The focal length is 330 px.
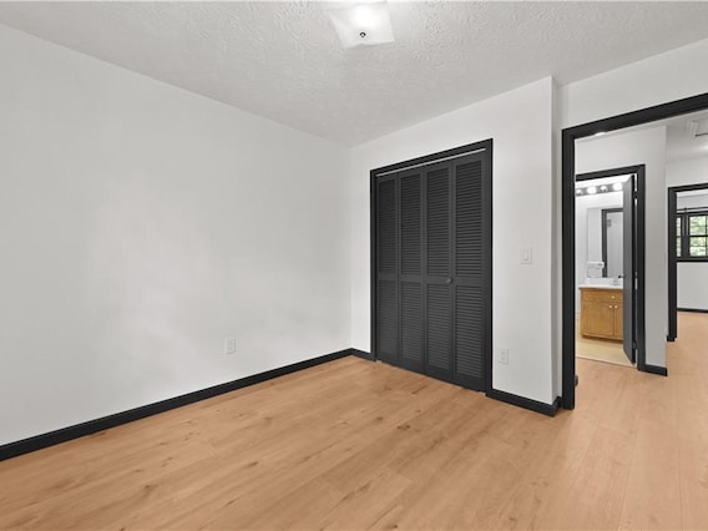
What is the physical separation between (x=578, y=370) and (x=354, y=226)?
9.59ft

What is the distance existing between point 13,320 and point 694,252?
997 cm

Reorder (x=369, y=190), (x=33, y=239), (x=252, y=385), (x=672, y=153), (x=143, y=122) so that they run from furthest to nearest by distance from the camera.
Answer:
(x=672, y=153) > (x=369, y=190) > (x=252, y=385) > (x=143, y=122) > (x=33, y=239)

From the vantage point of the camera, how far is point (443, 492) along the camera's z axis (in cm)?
171

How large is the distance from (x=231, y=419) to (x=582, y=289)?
488cm

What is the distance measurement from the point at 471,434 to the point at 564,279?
1406mm

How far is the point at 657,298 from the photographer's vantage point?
11.0 feet

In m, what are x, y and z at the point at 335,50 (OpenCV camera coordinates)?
(-0.12, -1.42, 2.21)

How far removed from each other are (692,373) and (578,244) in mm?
3338

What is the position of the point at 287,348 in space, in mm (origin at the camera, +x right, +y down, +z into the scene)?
(-692, 863, 3488)

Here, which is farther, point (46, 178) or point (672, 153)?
point (672, 153)

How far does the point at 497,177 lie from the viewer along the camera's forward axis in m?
2.81

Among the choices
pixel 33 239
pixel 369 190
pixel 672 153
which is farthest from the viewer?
pixel 672 153

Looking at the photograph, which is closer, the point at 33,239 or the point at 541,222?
the point at 33,239

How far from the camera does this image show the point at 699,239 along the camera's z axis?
21.5 ft

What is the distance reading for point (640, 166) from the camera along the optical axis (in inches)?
137

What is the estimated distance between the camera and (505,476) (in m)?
1.82

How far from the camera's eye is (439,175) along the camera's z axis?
327cm

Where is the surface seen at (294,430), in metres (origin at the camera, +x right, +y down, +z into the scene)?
(-0.42, 1.17, 2.36)

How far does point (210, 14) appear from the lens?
190cm

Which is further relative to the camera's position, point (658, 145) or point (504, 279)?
point (658, 145)

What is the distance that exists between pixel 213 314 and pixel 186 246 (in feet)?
2.07

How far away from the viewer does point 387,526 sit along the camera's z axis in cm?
149
